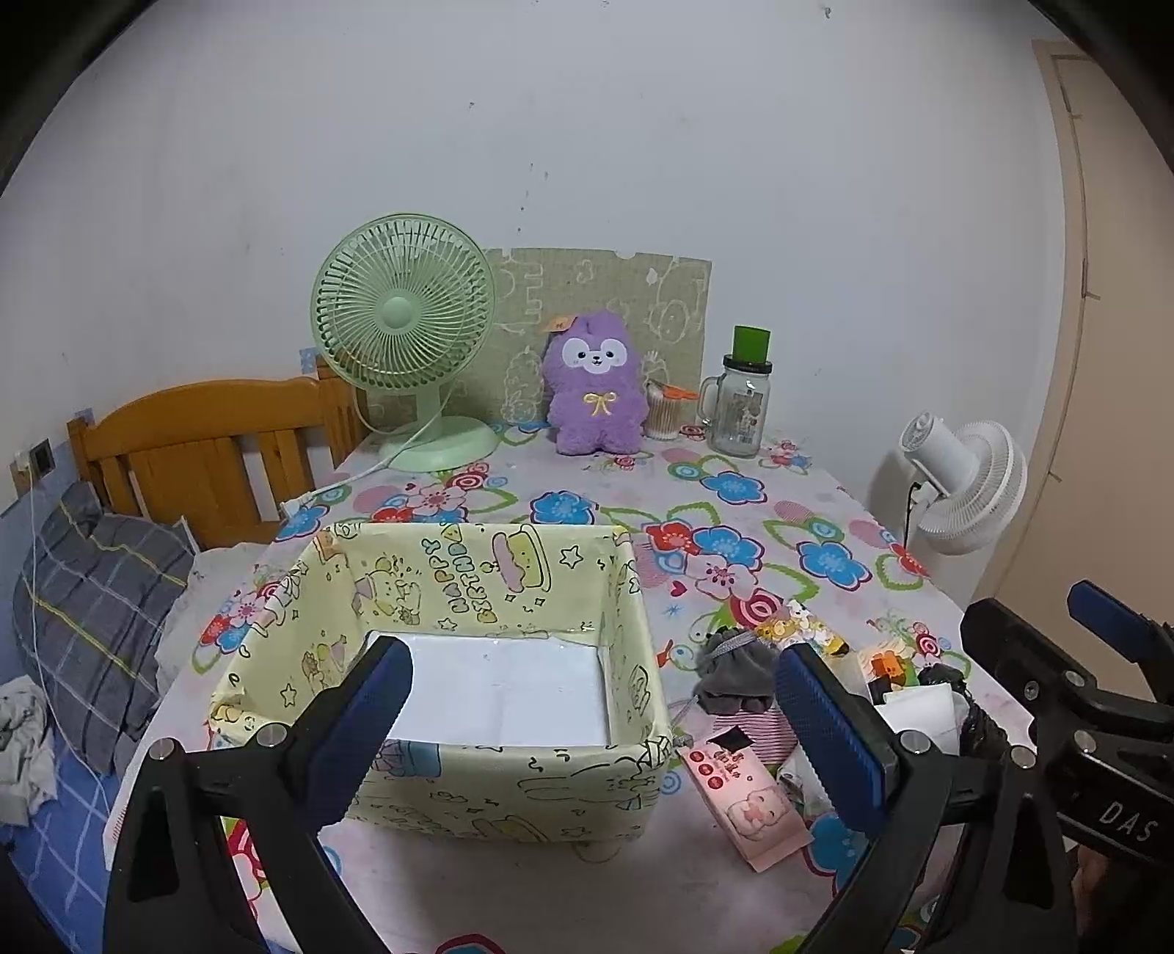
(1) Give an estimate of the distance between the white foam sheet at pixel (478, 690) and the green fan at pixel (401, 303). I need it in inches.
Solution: 15.4in
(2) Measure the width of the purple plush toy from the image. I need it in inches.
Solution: 4.8in
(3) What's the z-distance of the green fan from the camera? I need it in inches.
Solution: 16.4in
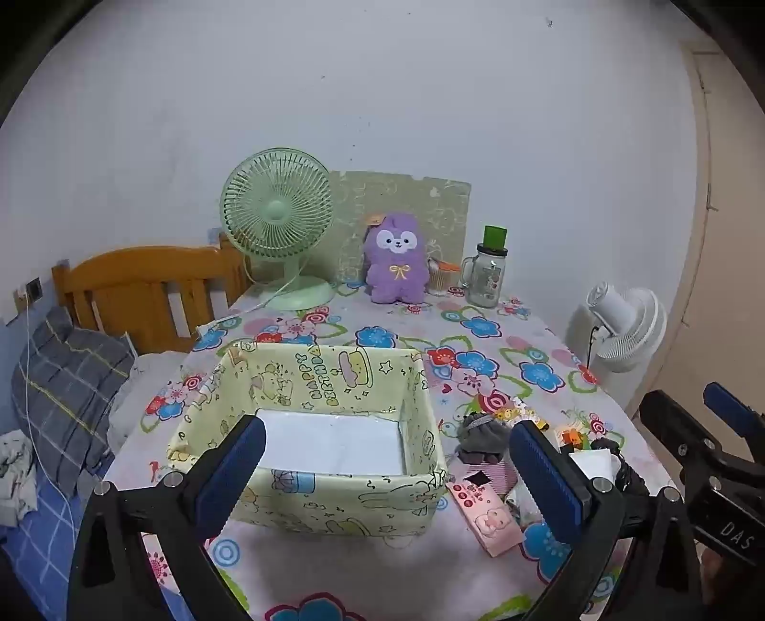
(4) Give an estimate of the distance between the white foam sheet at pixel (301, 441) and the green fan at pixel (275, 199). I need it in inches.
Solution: 15.4in
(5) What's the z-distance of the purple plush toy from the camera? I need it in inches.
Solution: 24.8in
